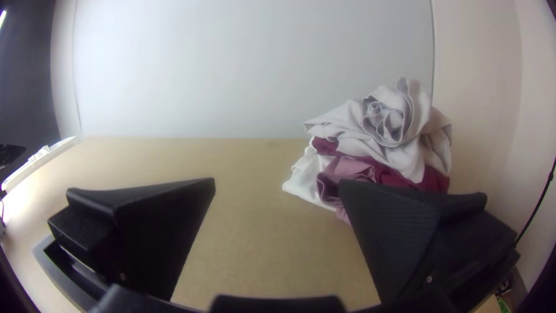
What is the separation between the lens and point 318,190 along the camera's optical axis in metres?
0.25

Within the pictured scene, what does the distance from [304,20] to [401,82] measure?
1.413 feet

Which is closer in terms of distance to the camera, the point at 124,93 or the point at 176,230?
the point at 176,230

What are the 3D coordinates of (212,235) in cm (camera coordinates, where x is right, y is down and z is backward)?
(-9.0, 14.1, -23.7)

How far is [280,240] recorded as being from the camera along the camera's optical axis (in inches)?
9.16

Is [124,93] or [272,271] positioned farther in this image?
[124,93]

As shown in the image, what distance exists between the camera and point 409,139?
0.21 meters

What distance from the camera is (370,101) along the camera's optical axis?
0.28 m

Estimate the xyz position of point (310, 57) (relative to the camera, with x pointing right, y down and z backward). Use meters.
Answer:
(0.100, -0.233, -0.581)

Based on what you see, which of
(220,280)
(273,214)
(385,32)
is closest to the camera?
(220,280)

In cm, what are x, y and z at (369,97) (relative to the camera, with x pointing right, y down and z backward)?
(13.9, -5.4, -28.1)

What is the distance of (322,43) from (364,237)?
0.59 meters

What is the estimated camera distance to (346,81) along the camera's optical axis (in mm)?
599

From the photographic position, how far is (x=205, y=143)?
553mm

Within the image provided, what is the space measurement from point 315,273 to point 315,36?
1.958ft

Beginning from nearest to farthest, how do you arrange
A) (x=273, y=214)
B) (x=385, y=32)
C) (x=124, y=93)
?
(x=273, y=214), (x=385, y=32), (x=124, y=93)

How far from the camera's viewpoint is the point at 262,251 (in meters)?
0.21

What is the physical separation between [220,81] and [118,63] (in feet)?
1.76

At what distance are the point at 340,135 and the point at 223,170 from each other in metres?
0.25

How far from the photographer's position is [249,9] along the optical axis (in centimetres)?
53.7

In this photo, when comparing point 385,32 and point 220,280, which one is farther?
point 385,32

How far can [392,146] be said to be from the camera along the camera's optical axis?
0.22 metres

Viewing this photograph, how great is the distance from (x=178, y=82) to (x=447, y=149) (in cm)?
78.2
